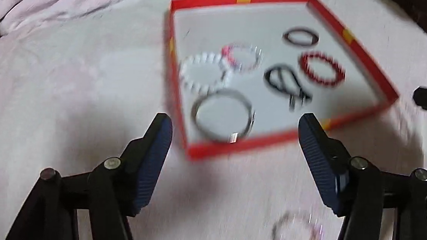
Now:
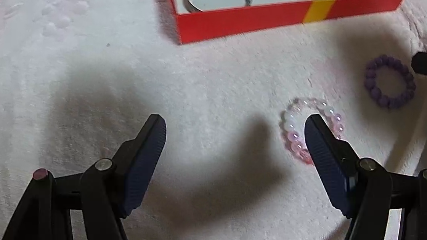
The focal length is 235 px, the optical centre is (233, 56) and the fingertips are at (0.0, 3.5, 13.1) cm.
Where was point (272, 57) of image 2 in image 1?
[268, 177]
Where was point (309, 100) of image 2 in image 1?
[297, 212]
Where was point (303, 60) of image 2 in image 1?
[296, 178]
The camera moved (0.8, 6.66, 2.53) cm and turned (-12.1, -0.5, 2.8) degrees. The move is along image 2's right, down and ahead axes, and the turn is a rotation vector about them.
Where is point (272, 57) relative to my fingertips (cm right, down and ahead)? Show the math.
Same point in image 1: (268, 177)
Lens distortion: too large to triangulate
Depth: about 18.8 cm
Right of the camera = (x - centre x) * depth / focal length = (272 - 233) * 18.8 / 235 = 3.1 cm
Down from the camera = (y - centre y) * depth / focal length = (57 - 56) * 18.8 / 235 = 0.1 cm
From the fingertips = (right, down, depth) - fingertips = (3.1, 0.1, 18.8) - (0.0, 3.5, 13.1) = (3.1, -3.4, 5.7) cm
Would closing now pinch that exact spot? no
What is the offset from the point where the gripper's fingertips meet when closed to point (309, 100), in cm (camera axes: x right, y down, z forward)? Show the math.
Same point in image 1: (297, 212)
Lens distortion: too large to triangulate
Depth: about 16.6 cm
Right of the camera: about 5.6 cm
Down from the camera: about 3.2 cm
From the fingertips = (right, down, depth) - fingertips = (5.6, 3.2, 16.6) - (0.0, 3.5, 13.1) = (5.6, -0.3, 3.5) cm
Would closing now pinch that exact spot? no
